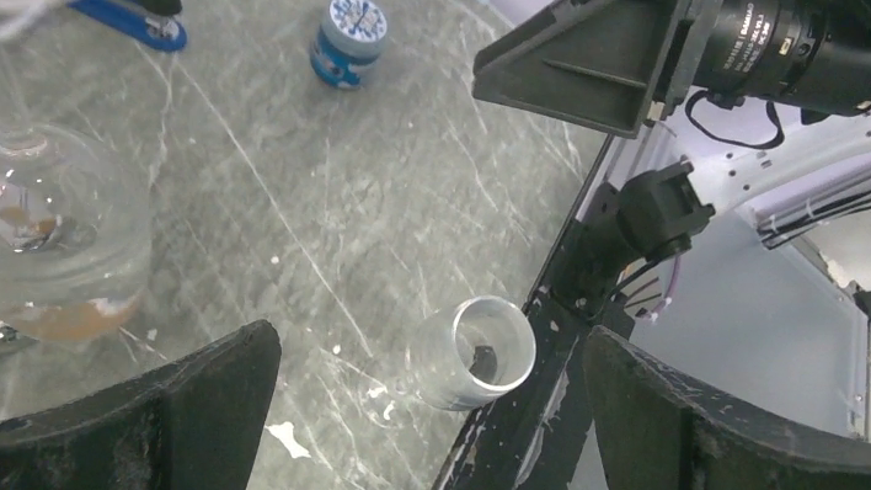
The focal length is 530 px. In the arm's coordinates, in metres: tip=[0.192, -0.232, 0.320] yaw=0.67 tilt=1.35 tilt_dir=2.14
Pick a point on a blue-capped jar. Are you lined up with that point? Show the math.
Blue-capped jar: pixel (351, 24)
Spot straight below the gripper: (268, 446)
Offset right in the image ≈ 0.007 m
Offset up in the image ≈ 0.380 m
Image right, in the arm's axes = (cos(yaw), sin(yaw)) = (cos(0.67), sin(0.67)) = (0.784, 0.621)
Image up, in the arm's axes = (-sin(yaw), cos(yaw)) = (-0.621, 0.784)
Move = offset right * image right + offset up * image up = 0.007 * (0.784, 0.621) + 0.380 * (-0.621, 0.784) = (-0.230, 0.302) m
Target = tip + move = (0.192, -0.232) + (-0.230, 0.302) = (-0.038, 0.070) m
Distance to move = sqrt((-0.230)^2 + 0.302^2) = 0.380 m
Lined up (within 0.02 m)? 0.380 >= 0.02, so no
